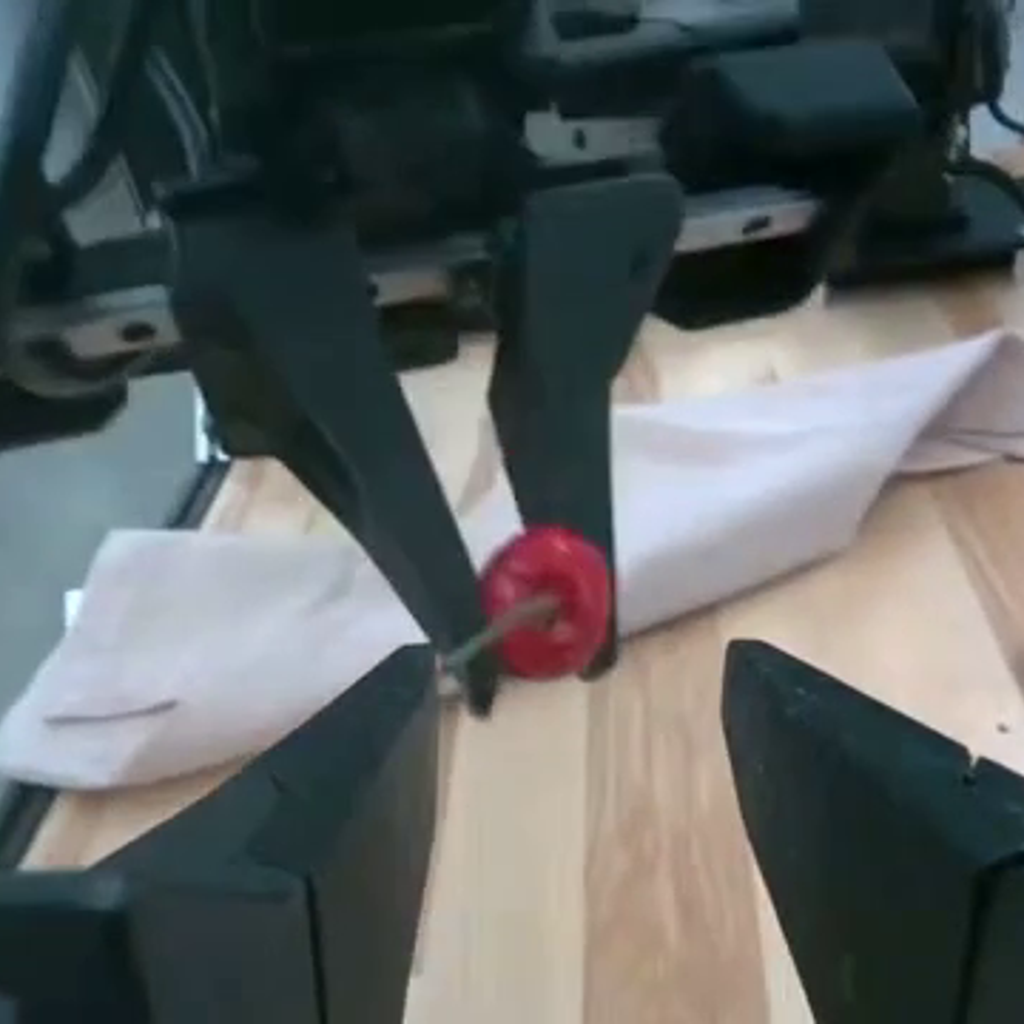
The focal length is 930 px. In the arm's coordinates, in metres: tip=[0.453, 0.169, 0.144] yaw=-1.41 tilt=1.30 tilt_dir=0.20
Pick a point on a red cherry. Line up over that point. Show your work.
Red cherry: pixel (544, 567)
Going straight down, the gripper lands: below the image
Error right in the image ≈ -0.004 m
Error up in the image ≈ 0.022 m
Image right, in the arm's axes = (cos(yaw), sin(yaw)) = (cos(-1.41), sin(-1.41)) = (0.160, -0.987)
Image up, in the arm's axes = (-sin(yaw), cos(yaw)) = (0.987, 0.160)
Move = error right × image right + error up × image up = -0.004 × (0.160, -0.987) + 0.022 × (0.987, 0.160) = (0.021, 0.007) m
Goal = tip + move = (0.453, 0.169) + (0.021, 0.007) = (0.474, 0.176) m
Length of the move = √(0.021² + 0.007²) = 0.022 m
Lined up to begin with (within 0.02 m)? 0.022 ≥ 0.02, so no
